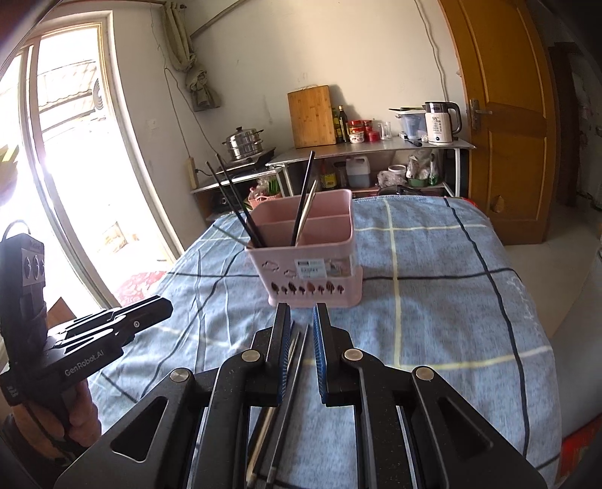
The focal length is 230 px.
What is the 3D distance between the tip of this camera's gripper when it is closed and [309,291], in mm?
204

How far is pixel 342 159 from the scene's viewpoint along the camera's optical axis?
1509 millimetres

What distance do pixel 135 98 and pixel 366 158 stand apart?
162.2 centimetres

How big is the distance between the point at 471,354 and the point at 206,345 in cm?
36.7

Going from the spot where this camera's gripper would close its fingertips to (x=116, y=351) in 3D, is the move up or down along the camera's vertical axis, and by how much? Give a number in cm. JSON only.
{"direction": "down", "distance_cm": 2.8}

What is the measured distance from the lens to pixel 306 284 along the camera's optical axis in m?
0.324

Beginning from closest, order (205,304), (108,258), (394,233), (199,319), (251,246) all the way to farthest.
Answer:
1. (251,246)
2. (199,319)
3. (205,304)
4. (394,233)
5. (108,258)

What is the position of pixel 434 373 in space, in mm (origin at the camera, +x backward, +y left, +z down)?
(-63, -47, 42)

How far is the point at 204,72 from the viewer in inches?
52.07

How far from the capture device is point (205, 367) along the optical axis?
0.283 m

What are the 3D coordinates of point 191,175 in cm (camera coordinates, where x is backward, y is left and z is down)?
(-148.3, 77.7, -55.8)

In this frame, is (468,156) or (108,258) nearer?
(468,156)

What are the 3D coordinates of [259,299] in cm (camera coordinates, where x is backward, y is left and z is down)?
(-38.3, 6.8, 7.9)

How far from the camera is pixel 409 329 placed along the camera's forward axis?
25.8 cm

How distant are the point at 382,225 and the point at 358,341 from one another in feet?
0.953

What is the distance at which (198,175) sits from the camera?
1563 mm

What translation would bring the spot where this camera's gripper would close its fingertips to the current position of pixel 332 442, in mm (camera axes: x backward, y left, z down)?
(-43, -32, 153)

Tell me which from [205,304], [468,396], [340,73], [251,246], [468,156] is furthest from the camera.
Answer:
[340,73]

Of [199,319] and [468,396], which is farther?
[199,319]

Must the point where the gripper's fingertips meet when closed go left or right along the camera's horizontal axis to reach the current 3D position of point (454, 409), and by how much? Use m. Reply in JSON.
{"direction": "right", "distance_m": 0.046}

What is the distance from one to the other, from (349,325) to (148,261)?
9.053 feet

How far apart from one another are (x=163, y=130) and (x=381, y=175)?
1.538 metres

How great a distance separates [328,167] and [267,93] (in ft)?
2.452

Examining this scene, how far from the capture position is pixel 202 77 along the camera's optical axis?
1333mm

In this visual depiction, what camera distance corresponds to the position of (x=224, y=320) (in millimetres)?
355

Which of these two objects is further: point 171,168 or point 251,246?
point 171,168

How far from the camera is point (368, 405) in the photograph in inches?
2.12
